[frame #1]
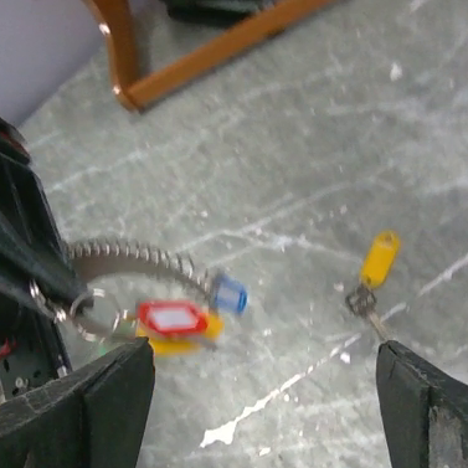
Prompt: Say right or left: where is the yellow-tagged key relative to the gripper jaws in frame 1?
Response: right

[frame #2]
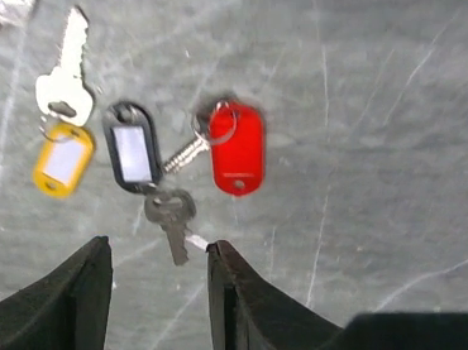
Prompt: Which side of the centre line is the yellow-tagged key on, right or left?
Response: left

